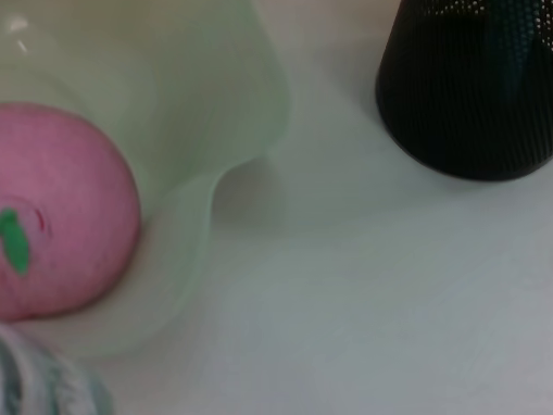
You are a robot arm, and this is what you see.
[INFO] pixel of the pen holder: (506, 62)
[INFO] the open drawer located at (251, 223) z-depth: open drawer not visible
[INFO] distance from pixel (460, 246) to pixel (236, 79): 9.8 cm
